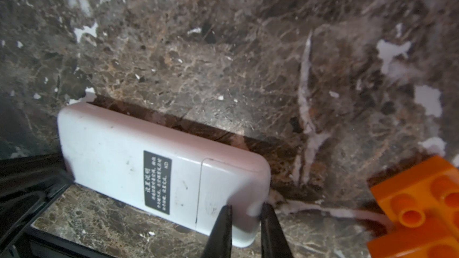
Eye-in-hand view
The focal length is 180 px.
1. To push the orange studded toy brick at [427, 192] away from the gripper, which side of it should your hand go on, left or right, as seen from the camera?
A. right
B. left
B
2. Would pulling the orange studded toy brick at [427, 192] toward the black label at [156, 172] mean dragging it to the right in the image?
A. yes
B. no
B
